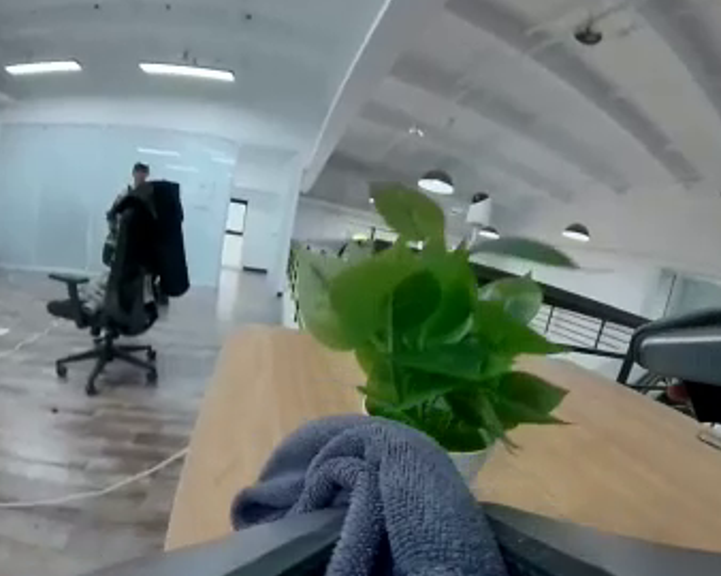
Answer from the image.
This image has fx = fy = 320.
How far into the scene is the surface at x=129, y=382, counting from the camera (feet)? Just the number. 5.8
What depth does the camera see the surface at x=478, y=118 at (feet)? Just the number. 15.5
Camera distance of the surface at x=220, y=521 (feet)? Just the number. 0.7
the surface at x=423, y=84 vs the surface at x=446, y=122, which is further away surface at x=446, y=122
